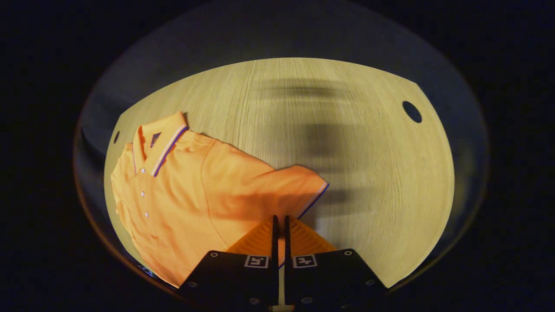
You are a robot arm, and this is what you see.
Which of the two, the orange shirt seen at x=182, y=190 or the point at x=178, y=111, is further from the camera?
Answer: The point at x=178, y=111.
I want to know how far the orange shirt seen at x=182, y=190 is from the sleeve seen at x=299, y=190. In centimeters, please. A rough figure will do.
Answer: Around 14cm.
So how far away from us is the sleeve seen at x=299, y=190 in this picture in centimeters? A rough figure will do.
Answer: Around 13cm.
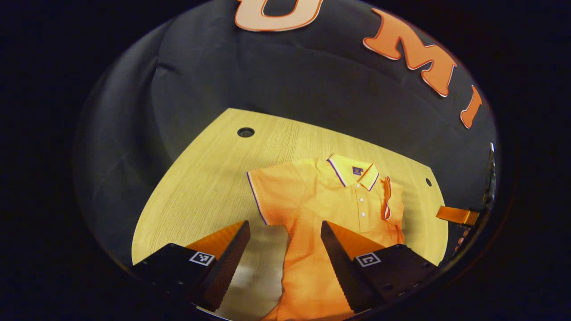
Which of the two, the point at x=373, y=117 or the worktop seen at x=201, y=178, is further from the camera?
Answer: The point at x=373, y=117.
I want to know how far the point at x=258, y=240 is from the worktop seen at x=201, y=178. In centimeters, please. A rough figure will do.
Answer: Around 21cm.
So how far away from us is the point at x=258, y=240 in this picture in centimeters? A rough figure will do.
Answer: Around 23cm.
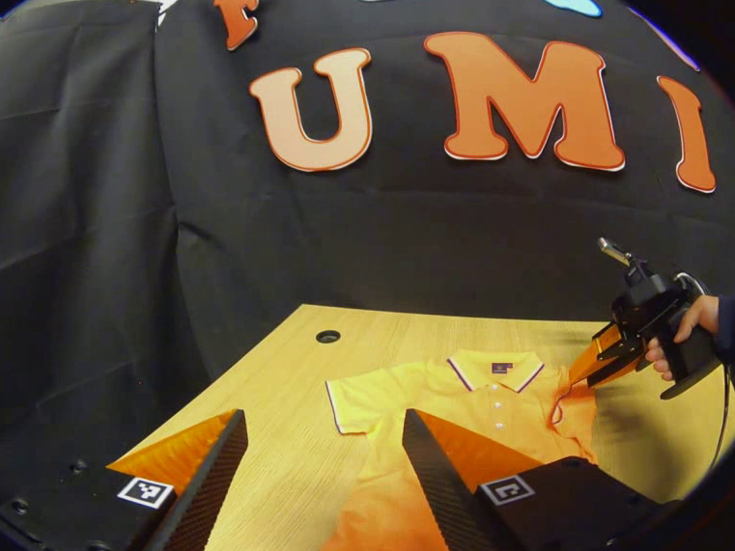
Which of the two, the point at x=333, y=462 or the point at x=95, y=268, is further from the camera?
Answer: The point at x=95, y=268.
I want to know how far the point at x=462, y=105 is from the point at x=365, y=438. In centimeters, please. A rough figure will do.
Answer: Around 69cm.
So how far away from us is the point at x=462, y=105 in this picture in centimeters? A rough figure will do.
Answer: Around 51cm.
